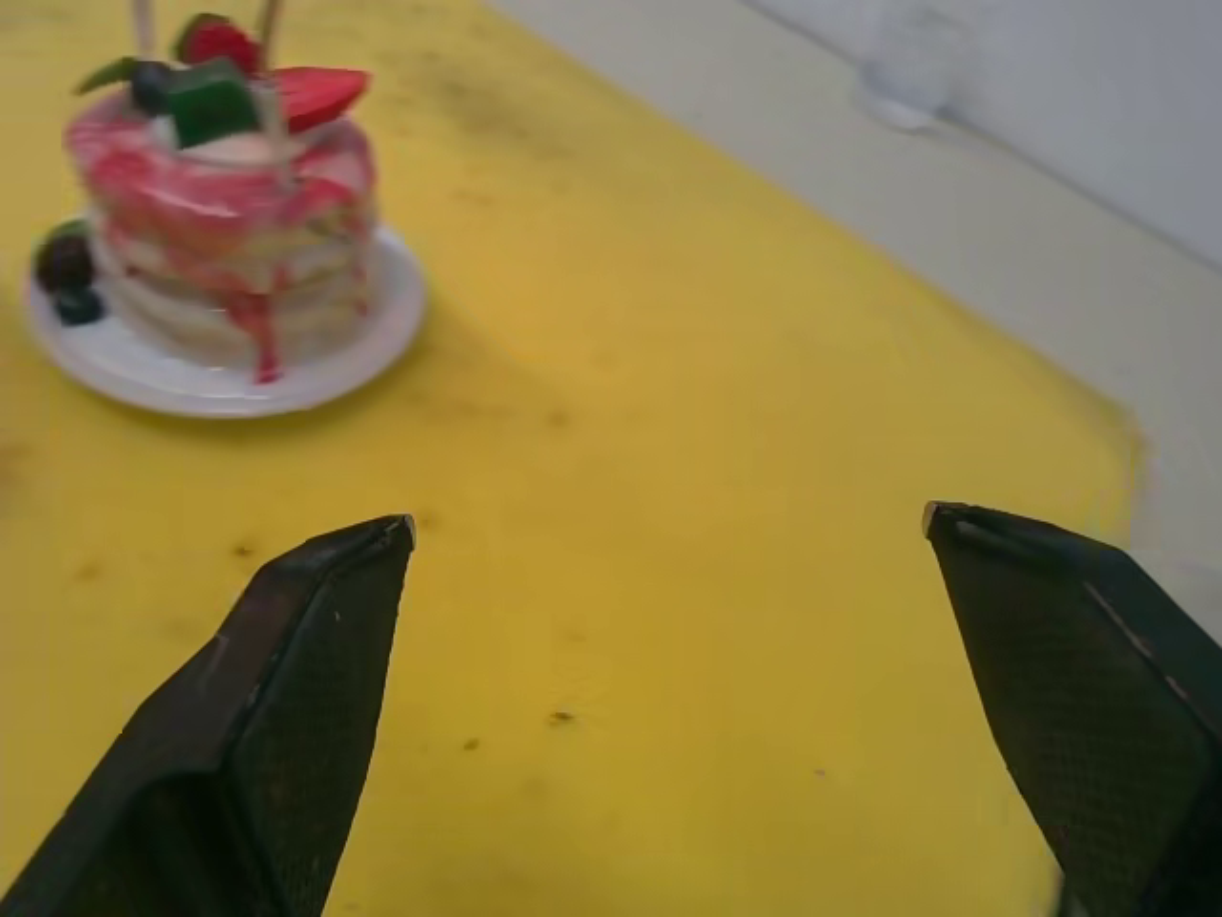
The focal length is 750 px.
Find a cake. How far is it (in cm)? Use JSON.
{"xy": [226, 170], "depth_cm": 19.6}
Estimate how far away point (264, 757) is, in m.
0.06
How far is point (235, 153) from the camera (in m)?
0.20
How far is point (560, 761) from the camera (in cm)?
18.9
